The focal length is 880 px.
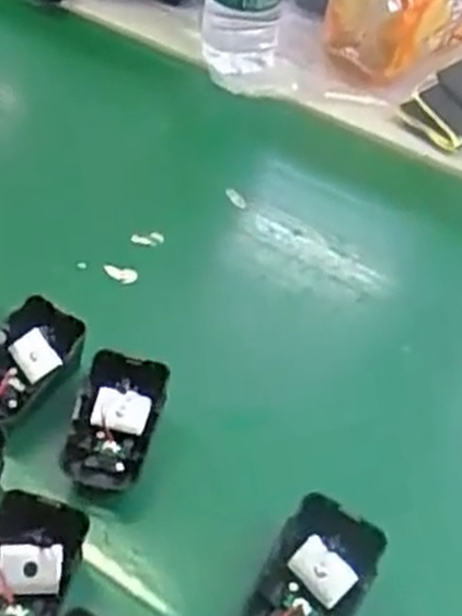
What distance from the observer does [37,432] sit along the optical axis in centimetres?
48.4

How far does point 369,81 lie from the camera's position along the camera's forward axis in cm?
71.5

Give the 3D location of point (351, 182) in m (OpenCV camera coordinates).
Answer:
(0.087, -0.091, 0.626)

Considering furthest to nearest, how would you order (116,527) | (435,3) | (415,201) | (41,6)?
(41,6) > (435,3) > (415,201) > (116,527)

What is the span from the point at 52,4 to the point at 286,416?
46.5cm

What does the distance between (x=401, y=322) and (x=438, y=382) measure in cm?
4.6

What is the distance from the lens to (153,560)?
1.548ft

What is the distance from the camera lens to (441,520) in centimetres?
54.1

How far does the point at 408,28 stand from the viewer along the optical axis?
26.87 inches

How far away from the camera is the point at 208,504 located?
1.626ft

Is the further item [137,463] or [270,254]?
[270,254]

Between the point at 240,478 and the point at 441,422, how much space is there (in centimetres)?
13.1

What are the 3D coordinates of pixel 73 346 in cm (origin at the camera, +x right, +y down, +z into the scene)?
(-8.6, 2.0, 48.5)

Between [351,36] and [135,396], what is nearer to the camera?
[135,396]

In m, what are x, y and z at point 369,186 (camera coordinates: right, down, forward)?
(0.099, -0.087, 0.624)

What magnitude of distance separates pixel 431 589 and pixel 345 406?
11.5cm

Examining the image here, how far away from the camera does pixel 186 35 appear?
76.9cm

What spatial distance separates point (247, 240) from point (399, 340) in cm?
12.1

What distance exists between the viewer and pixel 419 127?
0.668 meters

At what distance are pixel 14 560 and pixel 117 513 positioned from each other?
6.4 cm

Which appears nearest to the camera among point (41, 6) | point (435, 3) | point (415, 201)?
point (415, 201)

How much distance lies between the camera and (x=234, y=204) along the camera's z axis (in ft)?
2.037

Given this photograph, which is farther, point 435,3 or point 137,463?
point 435,3
